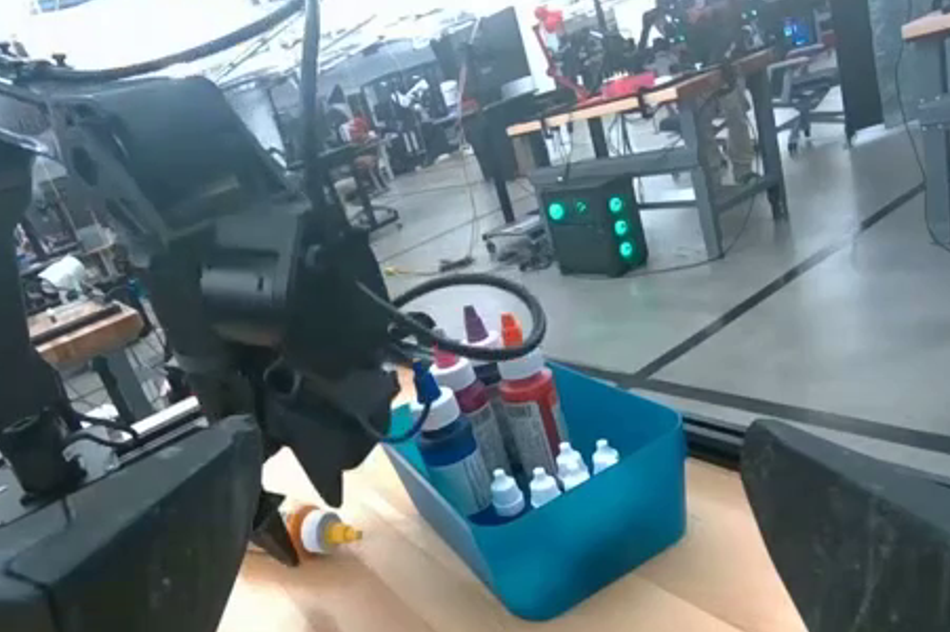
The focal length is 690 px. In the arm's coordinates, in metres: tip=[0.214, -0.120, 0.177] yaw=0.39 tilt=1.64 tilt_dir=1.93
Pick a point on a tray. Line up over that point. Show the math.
Tray: pixel (576, 531)
Going straight down, the gripper lands: below the image
Gap right in the image ≈ 0.016 m
Gap up in the image ≈ 0.196 m
Image right, in the arm's axes = (cos(yaw), sin(yaw)) = (cos(0.39), sin(0.39)) = (0.925, 0.380)
Image up, in the arm's axes = (-sin(yaw), cos(yaw)) = (-0.380, 0.925)
Move = gap right × image right + gap up × image up = 0.016 × (0.925, 0.380) + 0.196 × (-0.380, 0.925) = (-0.060, 0.187) m
Goal = tip + move = (0.214, -0.120) + (-0.060, 0.187) = (0.154, 0.067) m
Length of the move = √((-0.060)² + 0.187²) = 0.196 m
Lined up before moving (within 0.02 m)? 0.196 ≥ 0.02, so no
